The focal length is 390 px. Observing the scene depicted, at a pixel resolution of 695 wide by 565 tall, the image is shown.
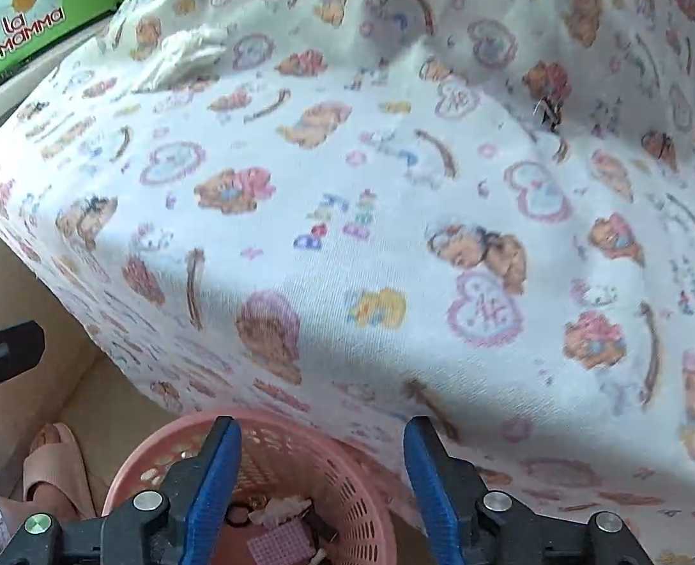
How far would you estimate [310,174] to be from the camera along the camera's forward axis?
161 mm

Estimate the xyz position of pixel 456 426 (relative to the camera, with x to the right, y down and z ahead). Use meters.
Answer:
(0.034, 0.043, 0.112)

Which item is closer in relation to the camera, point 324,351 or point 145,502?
point 145,502

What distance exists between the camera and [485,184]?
161 mm

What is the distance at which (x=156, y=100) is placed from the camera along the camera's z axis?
216mm

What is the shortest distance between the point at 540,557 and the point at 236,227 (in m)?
0.137

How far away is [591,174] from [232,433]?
204 mm

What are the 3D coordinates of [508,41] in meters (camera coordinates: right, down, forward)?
(0.102, -0.155, 0.199)

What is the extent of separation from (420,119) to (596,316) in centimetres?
13.1

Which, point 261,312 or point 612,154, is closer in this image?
point 261,312

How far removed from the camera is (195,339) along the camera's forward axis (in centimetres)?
16.6

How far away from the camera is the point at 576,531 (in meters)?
0.064

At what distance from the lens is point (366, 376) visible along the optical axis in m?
0.115

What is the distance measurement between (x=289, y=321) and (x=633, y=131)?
0.260 m

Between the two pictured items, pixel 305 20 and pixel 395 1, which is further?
pixel 305 20

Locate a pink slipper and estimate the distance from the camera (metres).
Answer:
(59,463), 0.399 metres

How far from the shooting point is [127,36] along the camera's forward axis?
25.2 centimetres

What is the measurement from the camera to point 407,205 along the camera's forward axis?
5.91 inches
